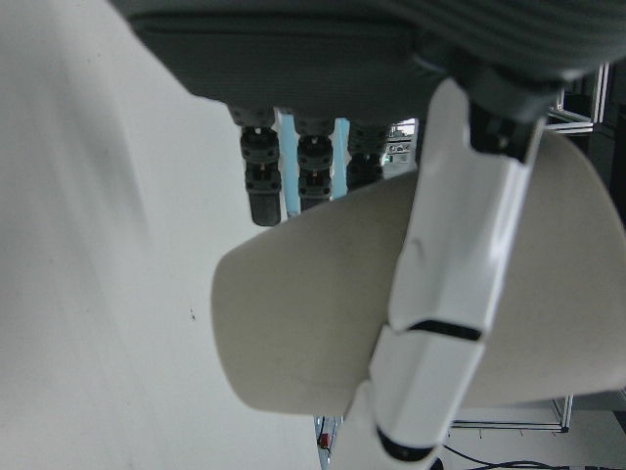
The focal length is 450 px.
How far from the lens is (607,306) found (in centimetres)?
9.4

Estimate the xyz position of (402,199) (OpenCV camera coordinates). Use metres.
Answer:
(0.021, -0.008, 0.106)

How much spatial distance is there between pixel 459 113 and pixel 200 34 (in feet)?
0.15

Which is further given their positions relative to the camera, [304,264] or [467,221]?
[304,264]

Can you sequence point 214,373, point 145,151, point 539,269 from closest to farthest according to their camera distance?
point 539,269 → point 145,151 → point 214,373

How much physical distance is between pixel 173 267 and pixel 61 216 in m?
0.11

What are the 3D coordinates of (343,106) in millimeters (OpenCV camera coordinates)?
(6, -27, 95)

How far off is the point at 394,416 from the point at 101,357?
8.15 inches

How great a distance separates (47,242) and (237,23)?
180 mm

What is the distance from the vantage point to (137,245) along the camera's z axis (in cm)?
28.2

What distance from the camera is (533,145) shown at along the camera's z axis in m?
0.07

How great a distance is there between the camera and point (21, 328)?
195 millimetres

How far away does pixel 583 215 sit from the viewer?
0.09m

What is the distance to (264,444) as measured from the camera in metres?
0.50

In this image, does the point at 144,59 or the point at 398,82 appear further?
the point at 144,59

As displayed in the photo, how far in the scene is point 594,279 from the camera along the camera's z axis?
0.308ft

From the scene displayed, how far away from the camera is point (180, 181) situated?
0.34 m

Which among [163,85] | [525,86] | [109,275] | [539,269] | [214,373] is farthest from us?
[214,373]

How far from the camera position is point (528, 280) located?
9.5cm

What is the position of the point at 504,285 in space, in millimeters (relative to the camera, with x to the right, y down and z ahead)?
(40, 11, 95)

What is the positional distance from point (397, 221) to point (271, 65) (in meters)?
0.04

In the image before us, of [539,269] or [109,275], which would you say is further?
[109,275]
